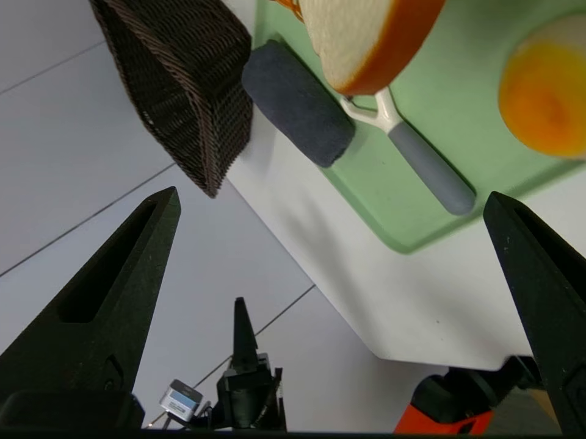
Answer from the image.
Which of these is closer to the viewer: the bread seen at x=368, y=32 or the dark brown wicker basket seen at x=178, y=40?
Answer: The bread is in front.
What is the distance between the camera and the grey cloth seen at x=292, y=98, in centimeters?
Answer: It's 35.8cm away.
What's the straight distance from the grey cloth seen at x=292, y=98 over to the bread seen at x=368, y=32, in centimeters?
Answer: It's about 21.2cm.
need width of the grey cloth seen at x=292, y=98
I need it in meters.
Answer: Looks like 0.057m.
